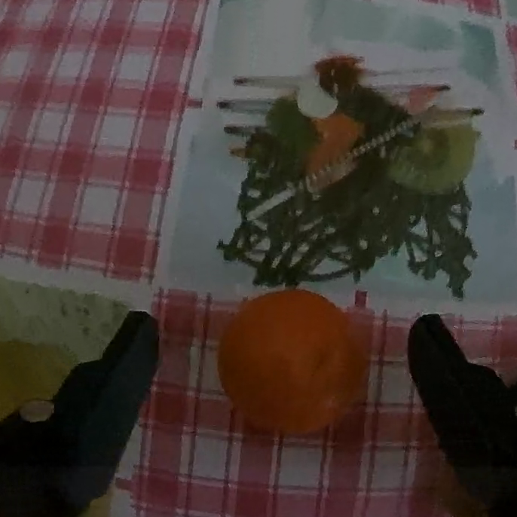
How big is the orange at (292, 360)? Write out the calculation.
True size ≈ 3.5 cm
Endpoints: (227, 395), (353, 329)
Apparent size = √((353 − 227)² + (395 − 329)²) = 142 px
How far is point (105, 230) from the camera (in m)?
0.14
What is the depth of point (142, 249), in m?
0.14
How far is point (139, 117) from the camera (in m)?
0.15
